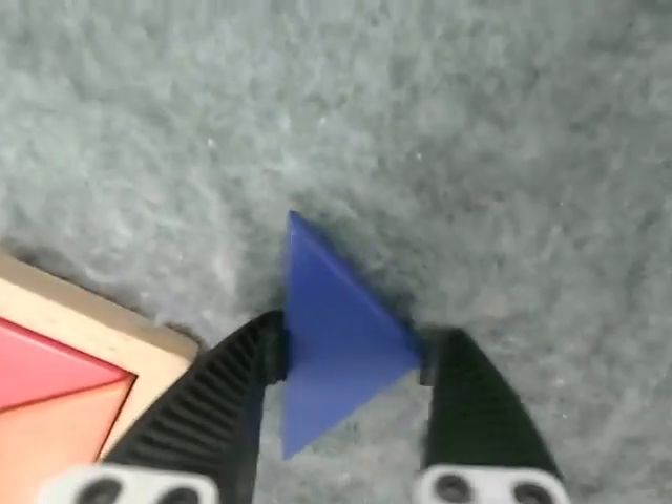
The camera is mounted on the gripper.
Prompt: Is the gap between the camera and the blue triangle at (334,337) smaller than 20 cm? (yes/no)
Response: yes

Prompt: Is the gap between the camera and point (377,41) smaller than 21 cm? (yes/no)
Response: yes

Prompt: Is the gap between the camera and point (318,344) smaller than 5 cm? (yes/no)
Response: no

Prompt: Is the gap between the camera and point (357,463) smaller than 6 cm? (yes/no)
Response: no

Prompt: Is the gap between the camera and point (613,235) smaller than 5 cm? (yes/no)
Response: no

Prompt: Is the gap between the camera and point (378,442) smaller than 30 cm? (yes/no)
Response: yes

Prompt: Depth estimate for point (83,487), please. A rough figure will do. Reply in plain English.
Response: Point (83,487) sits about 7 cm away.

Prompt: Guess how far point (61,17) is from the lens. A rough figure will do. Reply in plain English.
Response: Around 9 cm.

